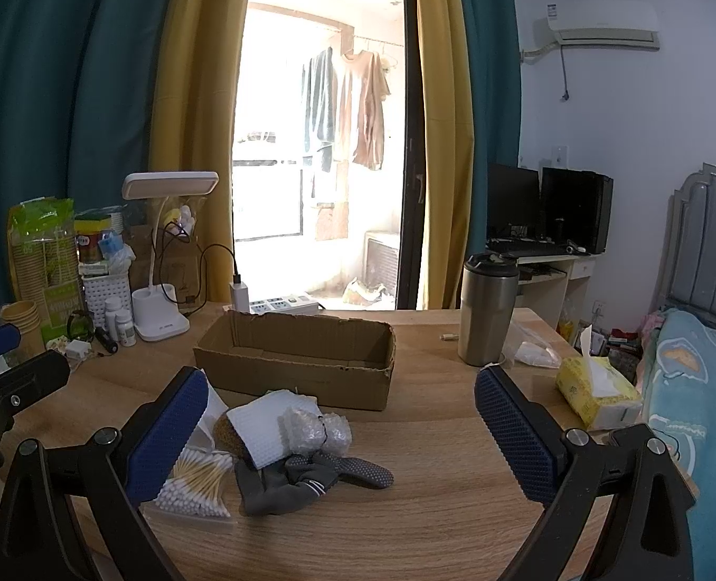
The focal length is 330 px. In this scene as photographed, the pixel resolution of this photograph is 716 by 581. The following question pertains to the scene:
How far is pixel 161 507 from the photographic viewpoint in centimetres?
20.5

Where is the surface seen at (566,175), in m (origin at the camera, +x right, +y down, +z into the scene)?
(1.236, -0.648, 1.533)

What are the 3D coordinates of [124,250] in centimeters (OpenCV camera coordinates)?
(-43.7, -7.0, 49.4)

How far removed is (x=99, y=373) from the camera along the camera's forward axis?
0.38 metres

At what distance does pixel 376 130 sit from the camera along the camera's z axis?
1687mm

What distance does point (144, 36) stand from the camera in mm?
499

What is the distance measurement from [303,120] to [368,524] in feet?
6.10

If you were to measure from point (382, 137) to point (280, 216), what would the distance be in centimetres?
85.1

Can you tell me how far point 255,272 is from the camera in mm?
2305

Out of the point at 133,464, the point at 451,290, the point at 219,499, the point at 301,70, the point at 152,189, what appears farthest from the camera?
the point at 301,70

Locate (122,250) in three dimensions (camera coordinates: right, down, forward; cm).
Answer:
(-43.7, -6.8, 48.7)

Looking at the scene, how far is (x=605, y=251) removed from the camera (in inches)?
63.05

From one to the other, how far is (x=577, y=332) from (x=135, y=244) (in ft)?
7.45

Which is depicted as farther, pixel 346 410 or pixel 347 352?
pixel 347 352

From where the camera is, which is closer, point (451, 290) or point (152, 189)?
point (152, 189)

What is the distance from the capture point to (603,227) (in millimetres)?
1447

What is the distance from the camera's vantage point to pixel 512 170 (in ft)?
5.01

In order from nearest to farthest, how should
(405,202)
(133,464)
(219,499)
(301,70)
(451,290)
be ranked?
(133,464) → (219,499) → (451,290) → (405,202) → (301,70)

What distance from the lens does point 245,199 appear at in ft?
6.50

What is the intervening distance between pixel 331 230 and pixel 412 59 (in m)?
1.27

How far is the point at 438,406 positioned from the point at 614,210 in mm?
1948

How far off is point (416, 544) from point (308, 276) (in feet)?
7.48

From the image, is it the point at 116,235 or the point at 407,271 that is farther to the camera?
the point at 407,271
